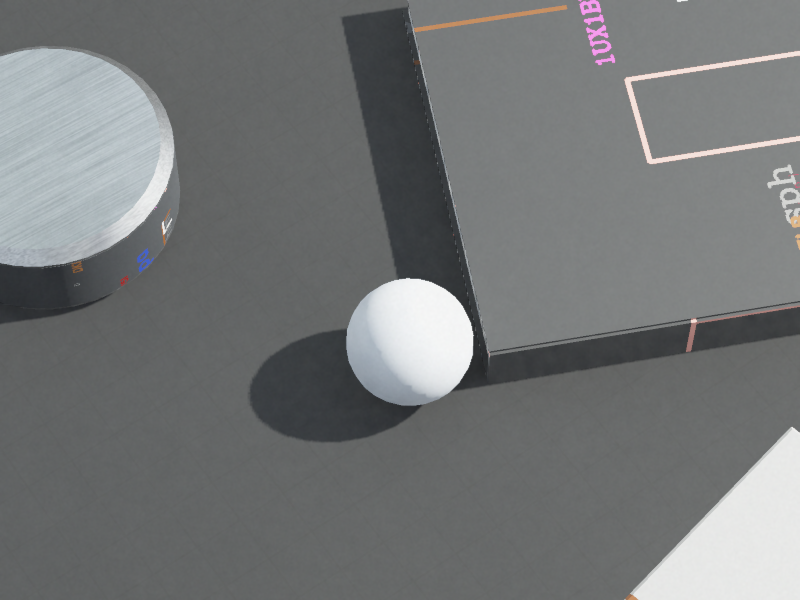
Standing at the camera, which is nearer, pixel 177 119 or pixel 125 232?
pixel 125 232

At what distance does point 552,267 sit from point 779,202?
0.256 feet

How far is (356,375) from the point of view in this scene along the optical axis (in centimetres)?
81.7

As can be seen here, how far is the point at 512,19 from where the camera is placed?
88.4cm

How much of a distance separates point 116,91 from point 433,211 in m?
0.111

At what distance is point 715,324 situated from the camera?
32.66 inches

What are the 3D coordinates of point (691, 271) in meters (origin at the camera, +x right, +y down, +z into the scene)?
(0.093, -0.009, 0.834)

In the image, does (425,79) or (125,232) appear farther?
(425,79)

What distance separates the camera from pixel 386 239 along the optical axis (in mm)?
863

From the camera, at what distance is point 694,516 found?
2.667 feet

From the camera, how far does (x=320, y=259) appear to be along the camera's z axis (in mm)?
859

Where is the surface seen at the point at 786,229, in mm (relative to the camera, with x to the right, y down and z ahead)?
(124, -23, 842)

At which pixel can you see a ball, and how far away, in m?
(409, 342), 0.801 m

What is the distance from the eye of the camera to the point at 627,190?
2.786ft

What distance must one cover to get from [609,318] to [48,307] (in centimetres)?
18.0

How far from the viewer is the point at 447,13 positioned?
88.5cm

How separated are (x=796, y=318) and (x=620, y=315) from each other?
5.8 centimetres

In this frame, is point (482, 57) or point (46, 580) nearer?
point (46, 580)
